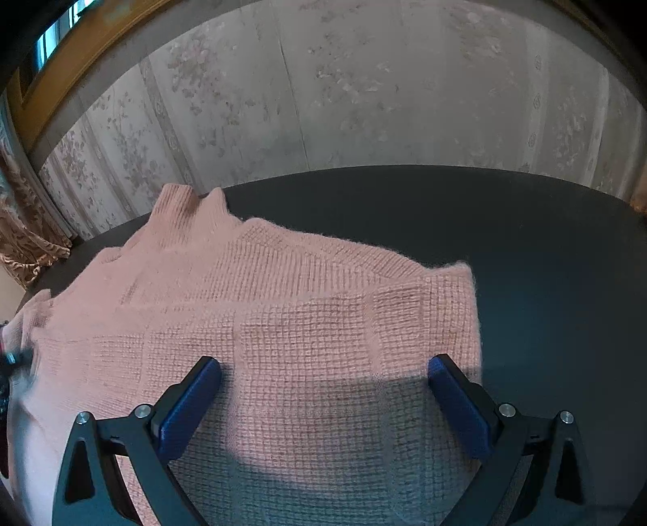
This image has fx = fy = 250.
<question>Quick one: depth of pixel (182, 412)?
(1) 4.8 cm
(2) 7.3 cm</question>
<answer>(2)</answer>
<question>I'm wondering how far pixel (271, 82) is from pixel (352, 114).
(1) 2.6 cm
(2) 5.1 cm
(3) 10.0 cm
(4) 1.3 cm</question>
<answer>(3)</answer>
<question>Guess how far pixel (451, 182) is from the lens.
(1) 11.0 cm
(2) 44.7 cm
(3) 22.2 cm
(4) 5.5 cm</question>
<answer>(3)</answer>
